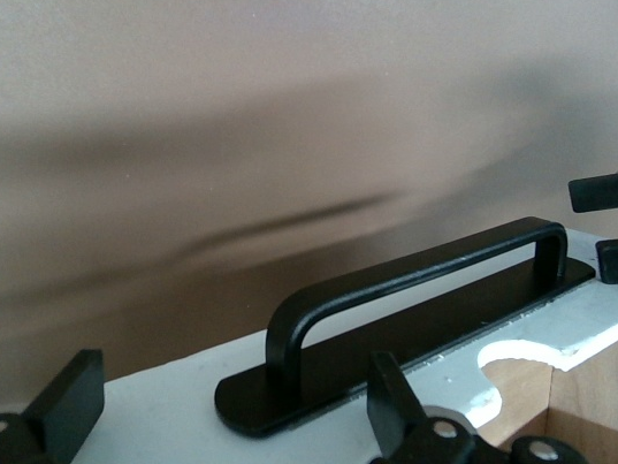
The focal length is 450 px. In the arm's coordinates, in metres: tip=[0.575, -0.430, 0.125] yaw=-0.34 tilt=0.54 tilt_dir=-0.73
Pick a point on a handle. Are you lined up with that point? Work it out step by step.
Handle: pixel (410, 280)
Where the gripper would land: (235, 361)
Gap right in the image ~ 0.064 m
Gap up in the image ~ 0.025 m
Image right, in the arm's axes = (cos(yaw), sin(yaw)) = (cos(-0.34), sin(-0.34)) = (0.943, -0.333)
Image up, in the arm's axes = (-sin(yaw), cos(yaw)) = (0.333, 0.943)
Move = gap right * image right + gap up * image up = 0.064 * (0.943, -0.333) + 0.025 * (0.333, 0.943) = (0.069, 0.002) m
New position = tip + move = (0.575, -0.430) + (0.069, 0.002) = (0.644, -0.428) m
Distance to move = sqrt(0.069**2 + 0.002**2) = 0.069 m
Lined up (within 0.02 m)? 0.069 >= 0.02, so no
